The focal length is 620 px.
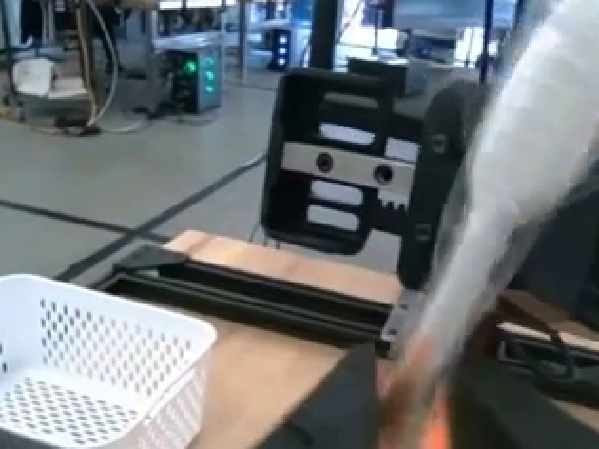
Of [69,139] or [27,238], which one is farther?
[69,139]

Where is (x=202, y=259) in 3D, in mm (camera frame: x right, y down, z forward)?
(-113, 42, 738)

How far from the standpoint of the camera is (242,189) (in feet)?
11.459

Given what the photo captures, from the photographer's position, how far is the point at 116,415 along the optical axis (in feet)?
1.572

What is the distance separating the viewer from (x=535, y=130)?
0.094 m

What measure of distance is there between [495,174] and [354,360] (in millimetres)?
36

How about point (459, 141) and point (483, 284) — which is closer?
point (483, 284)

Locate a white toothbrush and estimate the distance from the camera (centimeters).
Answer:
[535,136], 9.3 centimeters

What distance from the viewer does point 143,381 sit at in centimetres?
49.0

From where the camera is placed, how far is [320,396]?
0.269ft

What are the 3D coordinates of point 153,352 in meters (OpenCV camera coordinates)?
(-0.111, 0.099, 0.479)

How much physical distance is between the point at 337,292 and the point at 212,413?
212mm

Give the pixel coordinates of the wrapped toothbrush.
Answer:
(405, 356)

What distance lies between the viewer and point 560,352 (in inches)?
22.13

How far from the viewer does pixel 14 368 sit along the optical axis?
0.513 m

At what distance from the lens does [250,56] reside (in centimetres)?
568.7

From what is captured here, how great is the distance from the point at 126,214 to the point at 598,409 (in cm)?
276.7

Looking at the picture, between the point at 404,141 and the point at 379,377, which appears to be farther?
the point at 404,141

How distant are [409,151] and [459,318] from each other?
0.325 feet
